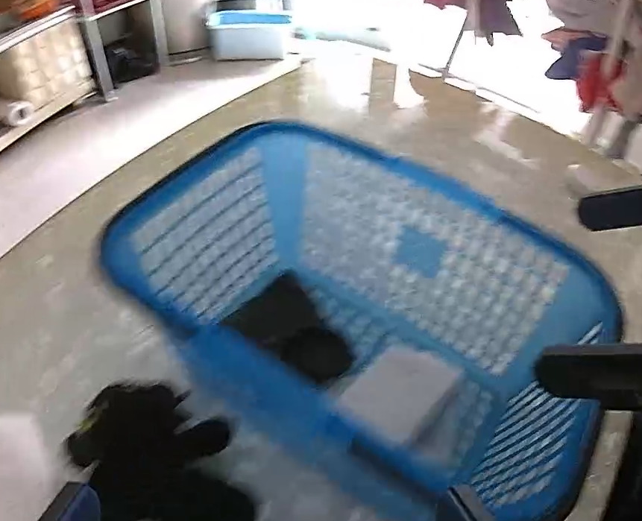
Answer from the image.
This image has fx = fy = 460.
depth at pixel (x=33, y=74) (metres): 1.280
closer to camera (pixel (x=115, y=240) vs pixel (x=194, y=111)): pixel (x=115, y=240)
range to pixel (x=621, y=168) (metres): 0.641
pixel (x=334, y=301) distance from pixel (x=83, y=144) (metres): 1.315
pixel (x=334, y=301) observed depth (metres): 0.377
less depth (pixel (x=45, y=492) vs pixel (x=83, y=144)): pixel (x=45, y=492)
